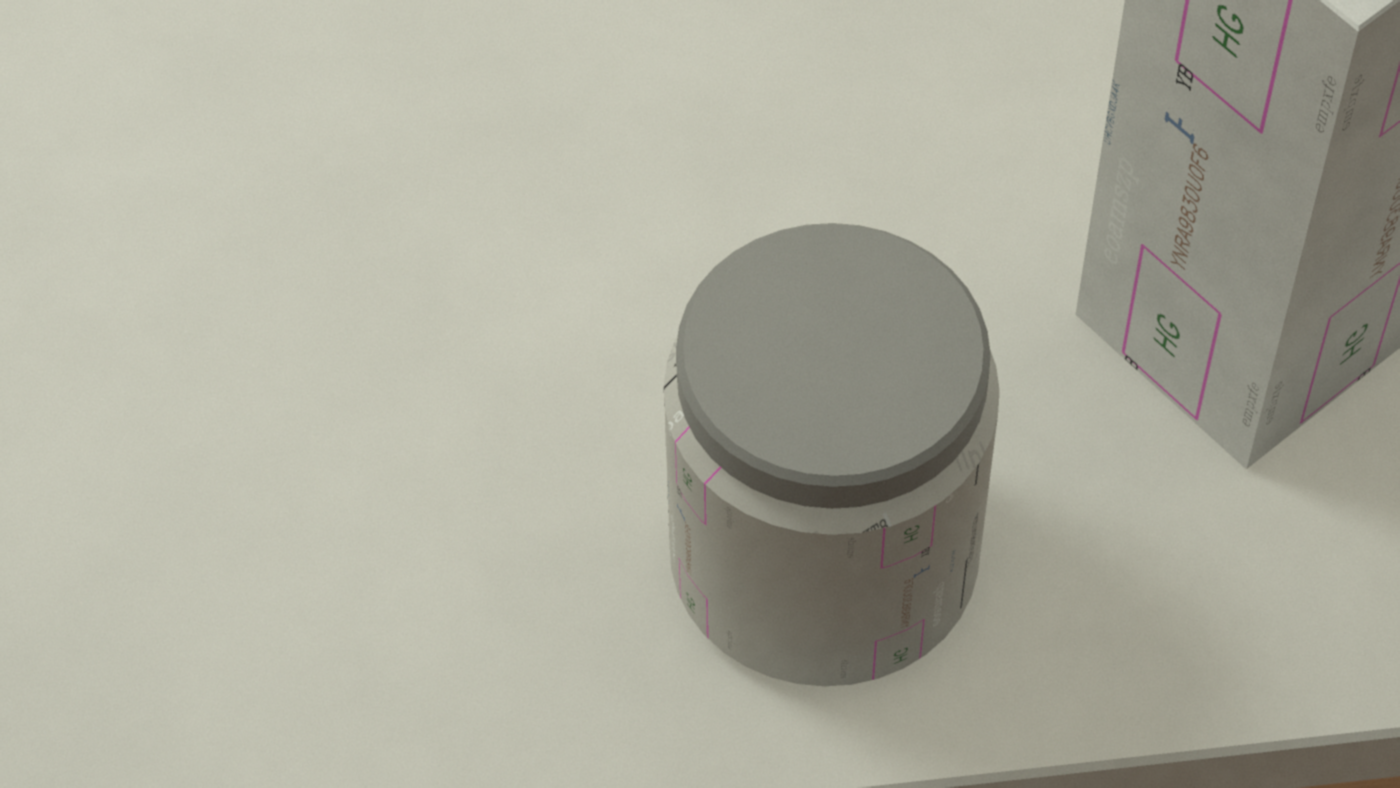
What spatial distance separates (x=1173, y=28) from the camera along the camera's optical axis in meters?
0.830

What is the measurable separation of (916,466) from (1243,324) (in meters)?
0.128

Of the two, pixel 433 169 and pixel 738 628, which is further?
pixel 433 169

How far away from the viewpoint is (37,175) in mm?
998

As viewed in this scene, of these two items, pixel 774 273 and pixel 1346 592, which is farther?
pixel 1346 592

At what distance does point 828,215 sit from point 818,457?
0.189 m

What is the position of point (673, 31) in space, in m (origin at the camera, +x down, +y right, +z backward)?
(-0.115, -0.008, -1.026)

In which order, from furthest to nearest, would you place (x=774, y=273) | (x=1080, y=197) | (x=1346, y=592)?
1. (x=1080, y=197)
2. (x=1346, y=592)
3. (x=774, y=273)

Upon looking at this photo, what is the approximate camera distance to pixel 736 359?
0.828 metres

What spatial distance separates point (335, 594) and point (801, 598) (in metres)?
0.146

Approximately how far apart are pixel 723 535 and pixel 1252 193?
16.5 centimetres

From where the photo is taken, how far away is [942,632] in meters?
0.896

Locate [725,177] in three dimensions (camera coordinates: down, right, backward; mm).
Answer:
(-67, 8, -995)

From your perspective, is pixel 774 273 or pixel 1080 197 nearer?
pixel 774 273

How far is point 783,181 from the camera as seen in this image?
99.4 centimetres

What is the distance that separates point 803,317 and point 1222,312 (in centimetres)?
13.2

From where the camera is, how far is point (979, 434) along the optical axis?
2.739ft

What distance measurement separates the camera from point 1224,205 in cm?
86.0

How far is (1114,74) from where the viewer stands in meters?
0.867

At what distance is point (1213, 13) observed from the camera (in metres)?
0.811

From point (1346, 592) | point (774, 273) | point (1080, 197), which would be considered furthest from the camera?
point (1080, 197)

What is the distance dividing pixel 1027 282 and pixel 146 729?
29.3 cm

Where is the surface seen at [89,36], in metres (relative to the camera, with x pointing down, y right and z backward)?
(-0.114, -0.194, -1.027)
